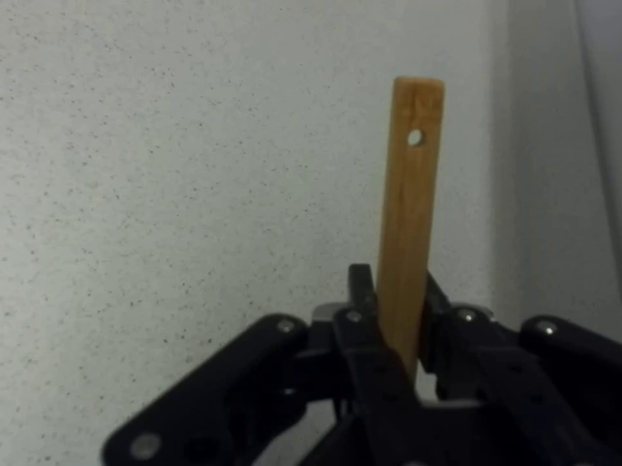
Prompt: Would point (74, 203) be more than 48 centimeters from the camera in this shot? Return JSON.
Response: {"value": false}

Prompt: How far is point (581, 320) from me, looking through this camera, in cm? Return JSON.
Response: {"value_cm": 45.4}

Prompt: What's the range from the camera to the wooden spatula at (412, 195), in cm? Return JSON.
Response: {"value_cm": 13.1}

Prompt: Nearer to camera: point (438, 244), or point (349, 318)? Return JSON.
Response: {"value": "point (349, 318)"}

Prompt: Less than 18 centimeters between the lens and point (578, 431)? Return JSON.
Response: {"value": true}

